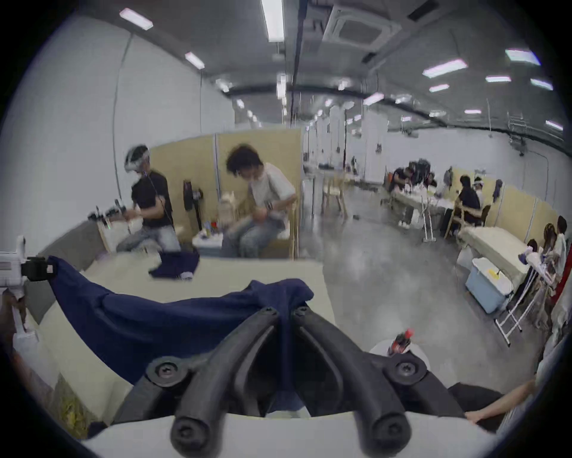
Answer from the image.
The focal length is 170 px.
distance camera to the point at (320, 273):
0.97 m.
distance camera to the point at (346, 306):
1.26 m.
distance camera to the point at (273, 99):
5.68 m.
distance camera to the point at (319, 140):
6.53 m.
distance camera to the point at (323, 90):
4.80 m.
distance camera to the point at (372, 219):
3.08 m.
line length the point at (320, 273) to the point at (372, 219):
2.64 m.
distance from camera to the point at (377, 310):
1.18 m.
